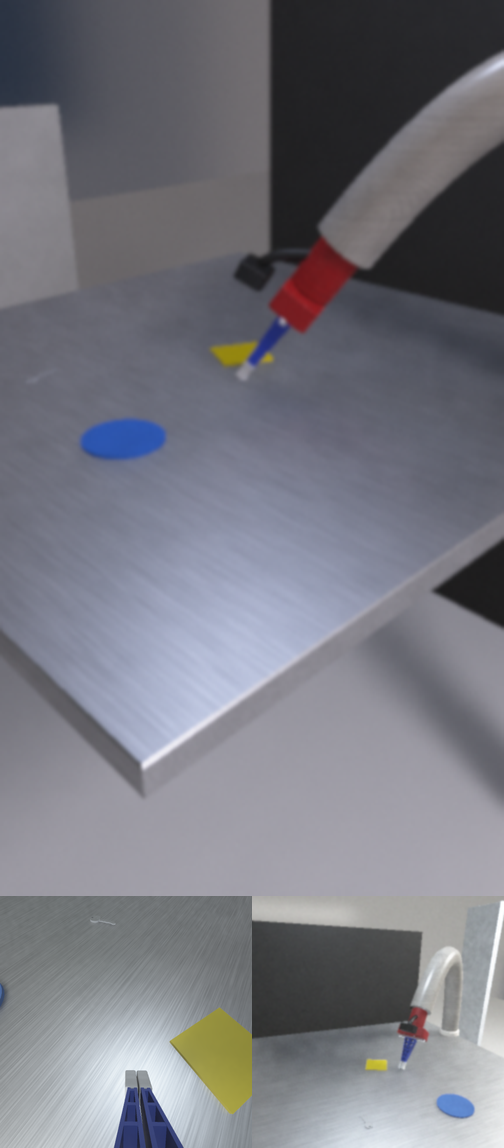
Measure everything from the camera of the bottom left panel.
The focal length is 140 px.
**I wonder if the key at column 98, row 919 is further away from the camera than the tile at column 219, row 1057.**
Yes.

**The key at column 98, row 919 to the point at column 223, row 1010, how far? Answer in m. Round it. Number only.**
0.25

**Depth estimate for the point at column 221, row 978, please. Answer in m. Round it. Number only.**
0.17

